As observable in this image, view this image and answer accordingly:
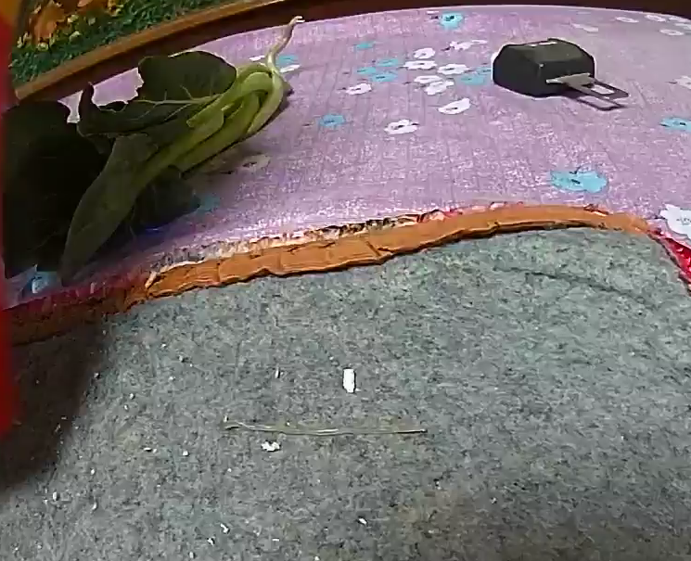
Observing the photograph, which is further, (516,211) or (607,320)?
(516,211)

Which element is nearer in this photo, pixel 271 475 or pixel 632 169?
pixel 271 475

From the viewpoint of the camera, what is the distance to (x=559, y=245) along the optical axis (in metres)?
0.169

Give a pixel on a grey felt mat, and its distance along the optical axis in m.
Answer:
[456,396], 0.143 m

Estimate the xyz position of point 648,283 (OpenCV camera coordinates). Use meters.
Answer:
(0.087, -0.003, 0.152)

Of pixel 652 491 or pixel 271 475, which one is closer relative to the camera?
pixel 652 491

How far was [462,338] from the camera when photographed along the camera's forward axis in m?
0.159

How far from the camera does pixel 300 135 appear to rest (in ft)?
1.077

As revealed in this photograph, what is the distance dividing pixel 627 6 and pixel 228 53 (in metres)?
0.979

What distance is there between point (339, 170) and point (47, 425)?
17.2 centimetres

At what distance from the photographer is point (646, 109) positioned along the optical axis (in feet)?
0.968

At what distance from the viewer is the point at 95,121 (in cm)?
23.2

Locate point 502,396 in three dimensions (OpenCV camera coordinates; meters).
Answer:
(0.040, 0.029, 0.139)

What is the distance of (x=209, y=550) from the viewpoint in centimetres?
12.4

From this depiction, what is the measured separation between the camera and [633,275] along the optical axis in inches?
6.07

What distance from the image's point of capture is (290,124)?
13.74 inches

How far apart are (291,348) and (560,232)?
90 millimetres

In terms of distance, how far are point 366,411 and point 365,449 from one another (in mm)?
12
